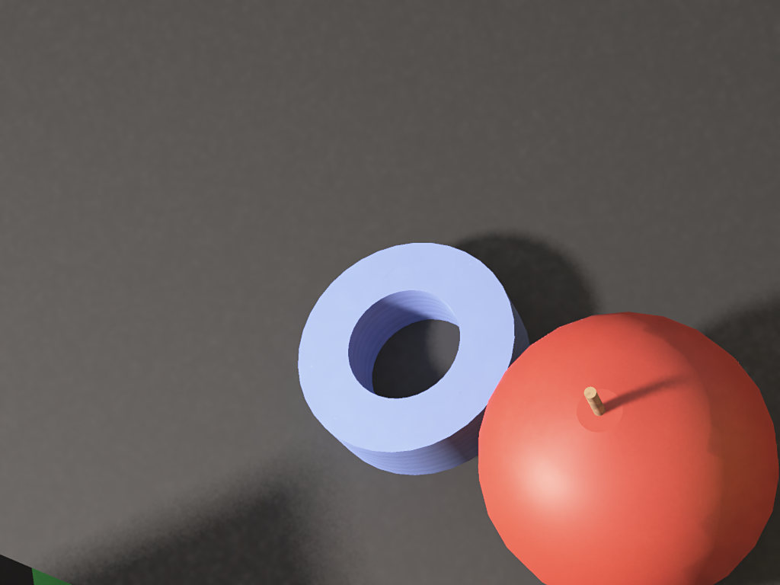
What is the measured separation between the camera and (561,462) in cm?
25.0

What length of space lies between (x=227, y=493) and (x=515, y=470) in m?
0.12

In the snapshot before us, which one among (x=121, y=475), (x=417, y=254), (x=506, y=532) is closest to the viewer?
(x=506, y=532)

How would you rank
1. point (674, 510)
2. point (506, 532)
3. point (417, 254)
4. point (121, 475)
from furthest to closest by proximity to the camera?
1. point (121, 475)
2. point (417, 254)
3. point (506, 532)
4. point (674, 510)

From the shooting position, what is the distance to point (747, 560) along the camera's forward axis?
0.944 feet

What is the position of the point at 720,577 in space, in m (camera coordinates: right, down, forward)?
(0.072, 0.062, 0.260)

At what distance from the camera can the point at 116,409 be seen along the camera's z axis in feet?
1.21

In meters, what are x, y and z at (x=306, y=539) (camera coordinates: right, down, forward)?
(-0.023, 0.068, 0.329)

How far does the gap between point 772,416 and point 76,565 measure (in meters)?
0.20

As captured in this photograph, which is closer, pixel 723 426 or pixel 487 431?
pixel 723 426

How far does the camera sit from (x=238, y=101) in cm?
41.1

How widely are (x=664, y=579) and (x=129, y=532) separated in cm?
16.6

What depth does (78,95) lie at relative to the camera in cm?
43.9

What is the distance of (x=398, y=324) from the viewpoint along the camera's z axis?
34.6cm

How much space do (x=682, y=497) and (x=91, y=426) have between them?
197 millimetres

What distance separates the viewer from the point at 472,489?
319 mm

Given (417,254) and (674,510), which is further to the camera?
(417,254)

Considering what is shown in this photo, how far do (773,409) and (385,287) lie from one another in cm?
10.7

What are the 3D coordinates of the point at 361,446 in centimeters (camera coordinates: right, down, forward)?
(-0.7, 4.0, 31.5)

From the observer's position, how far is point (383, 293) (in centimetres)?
33.3

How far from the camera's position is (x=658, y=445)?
0.804ft

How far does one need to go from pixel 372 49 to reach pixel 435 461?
5.97 inches

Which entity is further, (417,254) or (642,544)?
(417,254)
